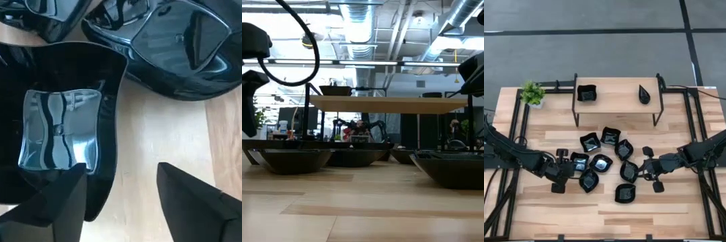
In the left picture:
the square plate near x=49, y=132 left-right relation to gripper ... left
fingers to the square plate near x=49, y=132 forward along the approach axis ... 52 mm
